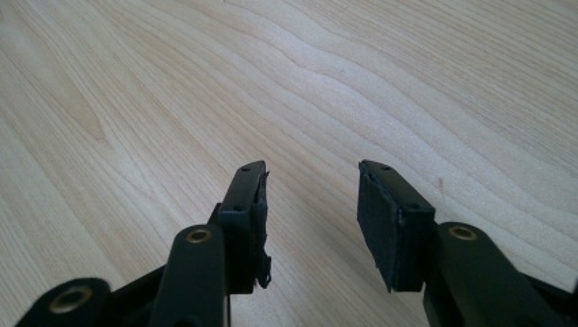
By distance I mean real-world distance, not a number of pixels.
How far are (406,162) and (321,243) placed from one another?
2.21 inches

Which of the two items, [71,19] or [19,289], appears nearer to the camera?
[19,289]

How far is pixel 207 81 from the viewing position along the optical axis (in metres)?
0.171

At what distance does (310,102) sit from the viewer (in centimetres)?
15.8

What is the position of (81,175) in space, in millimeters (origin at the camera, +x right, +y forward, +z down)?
(-118, 168, 6)

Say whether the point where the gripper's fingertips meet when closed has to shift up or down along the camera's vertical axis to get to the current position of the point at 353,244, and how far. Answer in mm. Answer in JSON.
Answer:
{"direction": "down", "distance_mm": 28}

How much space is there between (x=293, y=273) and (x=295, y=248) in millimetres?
11

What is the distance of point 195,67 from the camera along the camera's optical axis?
175 mm

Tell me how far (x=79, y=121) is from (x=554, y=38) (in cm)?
26.4

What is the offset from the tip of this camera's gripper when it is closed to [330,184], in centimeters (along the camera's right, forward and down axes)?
(1.2, 3.2, 0.2)

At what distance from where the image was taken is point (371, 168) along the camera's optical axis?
96 mm

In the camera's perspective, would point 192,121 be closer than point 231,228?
No

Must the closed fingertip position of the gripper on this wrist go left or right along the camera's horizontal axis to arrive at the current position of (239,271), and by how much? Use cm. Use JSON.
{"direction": "left", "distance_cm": 2.1}

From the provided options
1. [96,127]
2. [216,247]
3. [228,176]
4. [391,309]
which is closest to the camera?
[216,247]

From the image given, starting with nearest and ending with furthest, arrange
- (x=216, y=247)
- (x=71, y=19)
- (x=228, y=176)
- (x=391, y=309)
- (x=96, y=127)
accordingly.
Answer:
(x=216, y=247)
(x=391, y=309)
(x=228, y=176)
(x=96, y=127)
(x=71, y=19)

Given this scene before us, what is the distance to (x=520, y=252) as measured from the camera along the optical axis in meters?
0.124

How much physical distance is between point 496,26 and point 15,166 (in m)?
0.284

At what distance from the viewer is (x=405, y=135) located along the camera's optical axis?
0.476 feet

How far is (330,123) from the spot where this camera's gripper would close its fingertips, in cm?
5.2

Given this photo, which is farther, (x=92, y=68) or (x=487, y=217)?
(x=92, y=68)

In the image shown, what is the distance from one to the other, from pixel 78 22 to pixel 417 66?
0.222m

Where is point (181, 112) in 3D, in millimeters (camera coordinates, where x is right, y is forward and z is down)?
(-60, 168, -30)

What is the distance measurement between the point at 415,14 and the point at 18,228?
0.252m

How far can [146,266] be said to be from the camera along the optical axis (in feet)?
0.483

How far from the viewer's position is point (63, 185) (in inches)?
6.62

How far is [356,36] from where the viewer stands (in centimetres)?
16.4

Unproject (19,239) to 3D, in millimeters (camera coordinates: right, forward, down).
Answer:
(-149, 163, 42)
